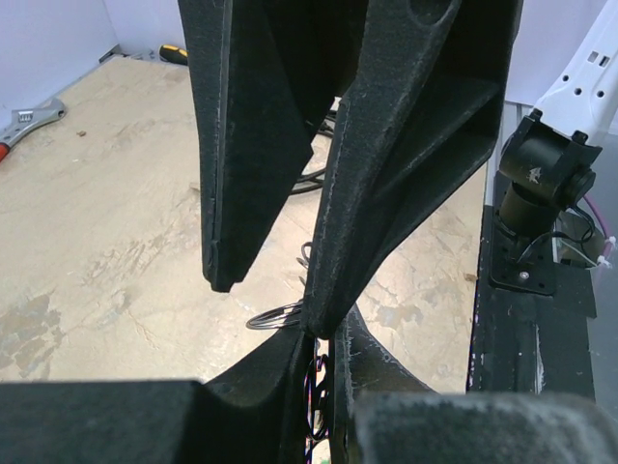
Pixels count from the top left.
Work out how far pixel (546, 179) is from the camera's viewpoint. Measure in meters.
0.380 m.

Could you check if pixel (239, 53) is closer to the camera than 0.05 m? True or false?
False.

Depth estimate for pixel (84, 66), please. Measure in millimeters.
817 mm.

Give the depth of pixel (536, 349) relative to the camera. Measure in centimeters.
38.2 cm.

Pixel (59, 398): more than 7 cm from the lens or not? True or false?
False.

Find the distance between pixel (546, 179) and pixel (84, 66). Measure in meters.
0.822 m.

